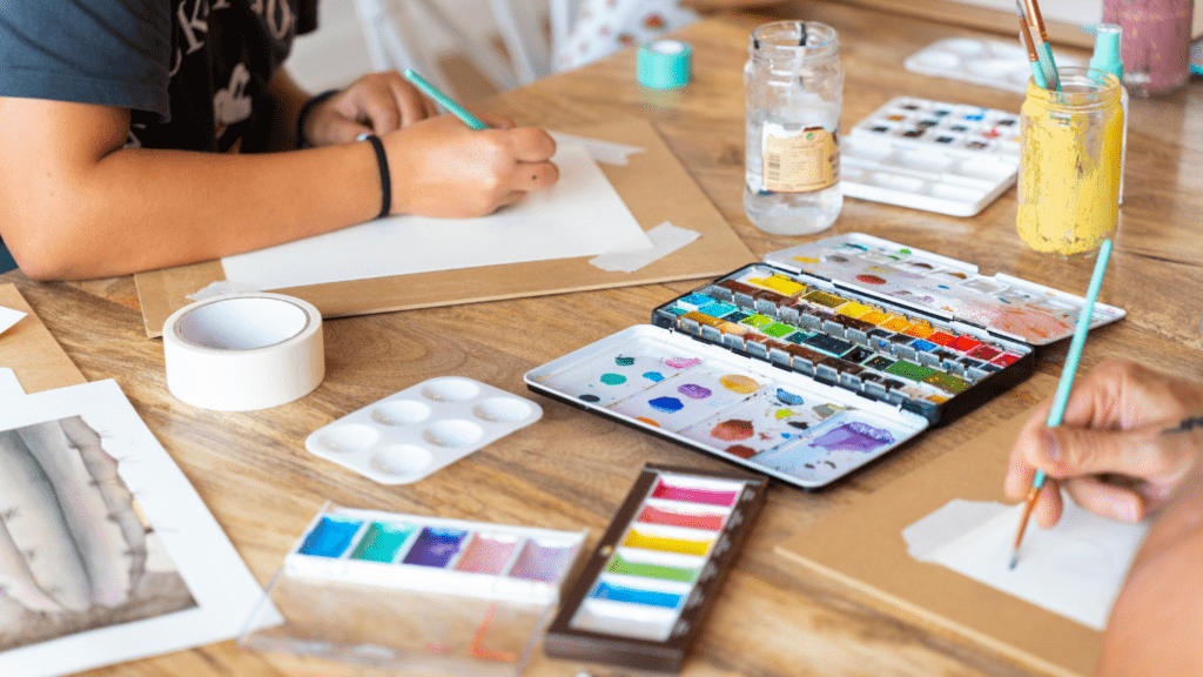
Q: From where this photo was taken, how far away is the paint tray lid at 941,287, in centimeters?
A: Somewhere near 106.1 cm.
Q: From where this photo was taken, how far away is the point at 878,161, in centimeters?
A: Somewhere near 127.7 cm.
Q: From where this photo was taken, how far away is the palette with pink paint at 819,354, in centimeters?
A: Somewhere near 97.7 cm.
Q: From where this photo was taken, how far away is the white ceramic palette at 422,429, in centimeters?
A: Somewhere near 93.9 cm.
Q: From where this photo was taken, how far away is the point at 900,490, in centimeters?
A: Somewhere near 87.4 cm.
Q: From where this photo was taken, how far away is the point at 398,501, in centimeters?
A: Somewhere near 88.4 cm.
